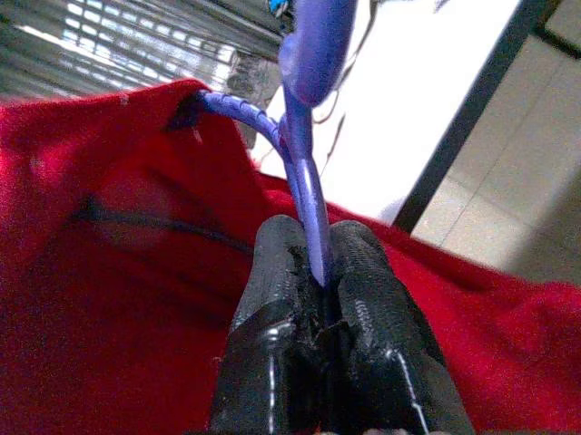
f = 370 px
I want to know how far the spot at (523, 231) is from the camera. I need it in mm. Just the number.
950
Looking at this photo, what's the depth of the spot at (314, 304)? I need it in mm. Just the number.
65
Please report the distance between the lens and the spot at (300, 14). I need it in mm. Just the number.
62
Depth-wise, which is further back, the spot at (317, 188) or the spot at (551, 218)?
spot at (551, 218)
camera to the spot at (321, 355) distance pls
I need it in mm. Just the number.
60
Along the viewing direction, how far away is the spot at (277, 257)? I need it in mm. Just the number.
70
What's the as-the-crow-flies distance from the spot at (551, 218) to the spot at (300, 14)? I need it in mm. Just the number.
1054
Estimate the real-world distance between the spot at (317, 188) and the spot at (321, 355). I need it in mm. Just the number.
32
